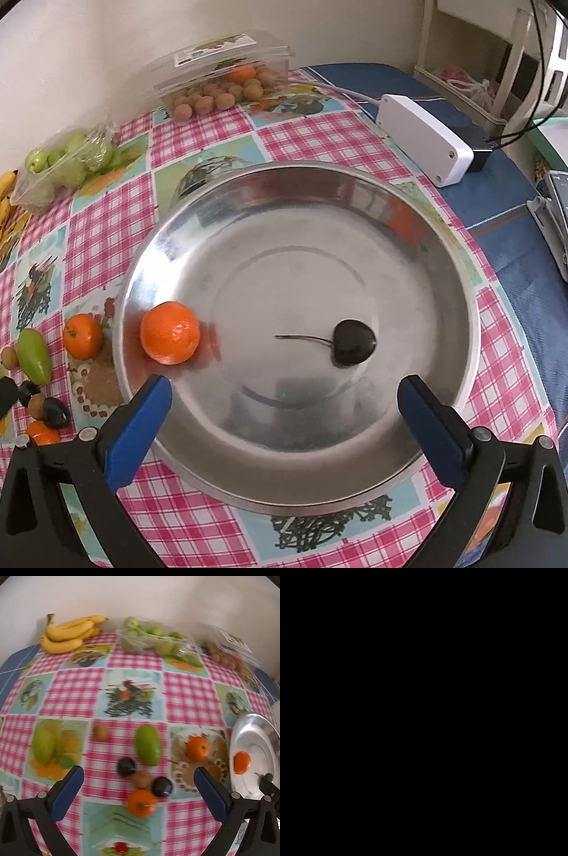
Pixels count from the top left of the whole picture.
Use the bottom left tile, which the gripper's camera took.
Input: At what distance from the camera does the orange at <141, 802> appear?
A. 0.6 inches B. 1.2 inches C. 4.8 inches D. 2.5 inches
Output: C.
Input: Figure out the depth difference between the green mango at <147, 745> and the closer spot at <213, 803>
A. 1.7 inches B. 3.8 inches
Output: B.
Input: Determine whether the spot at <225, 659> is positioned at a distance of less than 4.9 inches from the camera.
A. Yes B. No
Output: B.
